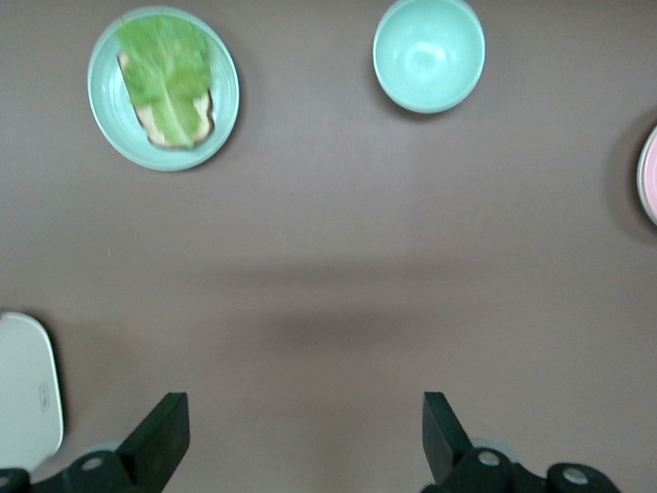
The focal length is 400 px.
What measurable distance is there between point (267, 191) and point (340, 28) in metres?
0.237

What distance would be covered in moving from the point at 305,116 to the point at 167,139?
18.2cm

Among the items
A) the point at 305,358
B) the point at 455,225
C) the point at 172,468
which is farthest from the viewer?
the point at 305,358

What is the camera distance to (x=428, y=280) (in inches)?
22.59

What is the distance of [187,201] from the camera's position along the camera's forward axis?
56.4cm

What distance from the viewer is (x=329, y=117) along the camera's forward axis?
1.776 ft

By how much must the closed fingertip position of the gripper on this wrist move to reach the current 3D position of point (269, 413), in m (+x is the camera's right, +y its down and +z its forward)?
(-0.086, 0.189, 0.449)

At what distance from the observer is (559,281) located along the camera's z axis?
0.570m

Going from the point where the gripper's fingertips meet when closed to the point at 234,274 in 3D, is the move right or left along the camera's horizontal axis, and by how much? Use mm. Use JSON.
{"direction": "left", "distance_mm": 131}

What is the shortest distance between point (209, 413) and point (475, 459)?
59.4cm

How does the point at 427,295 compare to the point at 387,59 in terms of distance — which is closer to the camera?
the point at 387,59

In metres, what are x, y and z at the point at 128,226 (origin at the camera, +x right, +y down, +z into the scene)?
(-0.293, -0.035, 0.572)

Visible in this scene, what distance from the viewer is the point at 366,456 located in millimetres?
621

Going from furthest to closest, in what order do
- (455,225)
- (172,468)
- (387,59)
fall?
(455,225)
(387,59)
(172,468)

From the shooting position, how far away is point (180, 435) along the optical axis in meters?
0.144

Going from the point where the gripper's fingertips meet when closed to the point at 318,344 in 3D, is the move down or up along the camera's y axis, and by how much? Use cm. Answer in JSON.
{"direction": "down", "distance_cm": 7.7}

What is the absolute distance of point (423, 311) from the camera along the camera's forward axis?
0.581 m

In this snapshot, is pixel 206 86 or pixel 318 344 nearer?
pixel 206 86

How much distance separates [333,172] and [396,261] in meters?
0.155

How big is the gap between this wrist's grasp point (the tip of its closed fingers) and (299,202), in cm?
41.8

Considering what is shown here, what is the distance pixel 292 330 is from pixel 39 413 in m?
0.393

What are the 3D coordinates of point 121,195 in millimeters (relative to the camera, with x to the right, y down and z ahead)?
(-300, -79, 565)

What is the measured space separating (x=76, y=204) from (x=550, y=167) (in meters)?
0.672

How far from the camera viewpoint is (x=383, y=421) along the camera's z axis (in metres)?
0.611

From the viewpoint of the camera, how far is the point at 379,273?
573 mm

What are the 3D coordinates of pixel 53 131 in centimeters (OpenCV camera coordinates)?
(-38.9, -16.7, 55.2)

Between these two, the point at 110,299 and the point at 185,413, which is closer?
the point at 185,413
